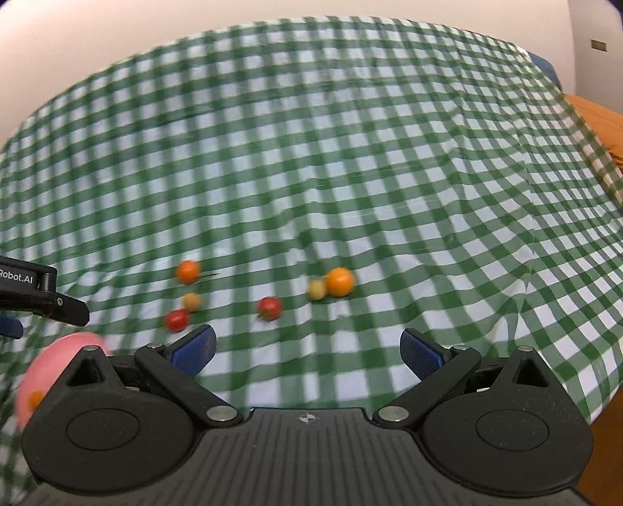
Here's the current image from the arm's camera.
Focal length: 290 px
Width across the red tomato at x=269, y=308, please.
3.2 centimetres
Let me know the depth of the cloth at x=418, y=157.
51.3 centimetres
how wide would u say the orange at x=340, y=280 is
3.8 centimetres
